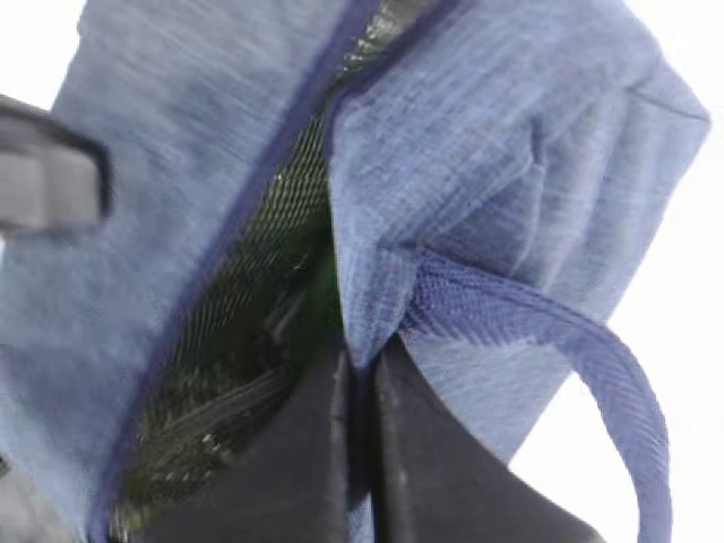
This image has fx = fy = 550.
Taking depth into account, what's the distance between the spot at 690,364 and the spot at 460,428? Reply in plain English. It comes to 221 mm.
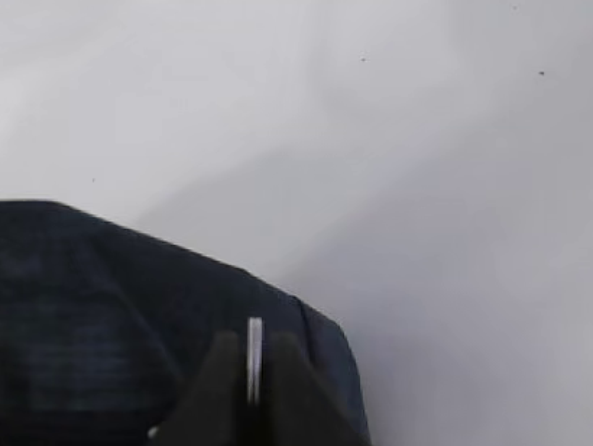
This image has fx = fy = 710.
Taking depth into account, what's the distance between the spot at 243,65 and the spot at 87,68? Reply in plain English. It comes to 101 mm.
